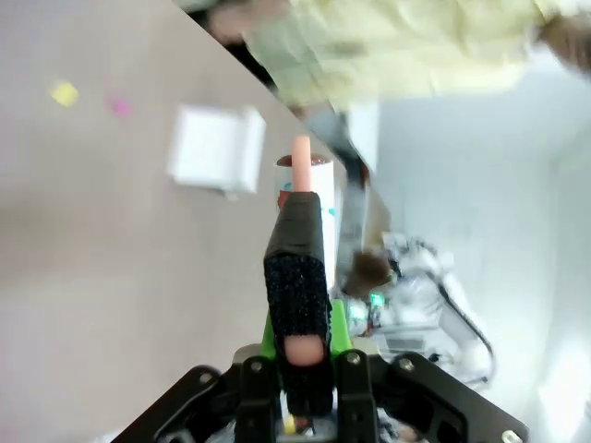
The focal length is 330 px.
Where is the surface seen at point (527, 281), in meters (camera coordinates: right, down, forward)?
(2.459, 0.470, 3.036)

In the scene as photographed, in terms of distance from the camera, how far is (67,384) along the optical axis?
282mm

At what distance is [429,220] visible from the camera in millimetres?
3646

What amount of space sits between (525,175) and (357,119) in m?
2.832

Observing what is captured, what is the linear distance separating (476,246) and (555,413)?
202.1 centimetres

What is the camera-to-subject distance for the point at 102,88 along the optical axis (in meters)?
0.298

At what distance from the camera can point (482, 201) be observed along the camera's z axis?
335.7 centimetres

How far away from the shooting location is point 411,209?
375.8cm

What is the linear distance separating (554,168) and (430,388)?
3920mm

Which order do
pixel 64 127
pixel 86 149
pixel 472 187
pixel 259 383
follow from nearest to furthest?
pixel 259 383 → pixel 64 127 → pixel 86 149 → pixel 472 187

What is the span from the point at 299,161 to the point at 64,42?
29.1 centimetres

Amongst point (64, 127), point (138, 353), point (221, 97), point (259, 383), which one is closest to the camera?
point (259, 383)

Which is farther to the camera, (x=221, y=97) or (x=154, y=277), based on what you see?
(x=221, y=97)

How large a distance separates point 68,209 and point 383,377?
0.333m

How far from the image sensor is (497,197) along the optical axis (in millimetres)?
3268

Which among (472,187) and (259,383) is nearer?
(259,383)

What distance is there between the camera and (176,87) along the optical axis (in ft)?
1.333

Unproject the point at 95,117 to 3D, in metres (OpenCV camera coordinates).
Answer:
(-0.225, -0.132, 0.299)

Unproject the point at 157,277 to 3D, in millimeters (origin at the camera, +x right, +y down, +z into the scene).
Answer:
(-193, 52, 416)

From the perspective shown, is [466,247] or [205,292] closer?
[205,292]

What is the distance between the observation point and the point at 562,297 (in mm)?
2532

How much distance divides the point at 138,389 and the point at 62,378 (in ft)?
0.415

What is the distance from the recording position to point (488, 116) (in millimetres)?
2610
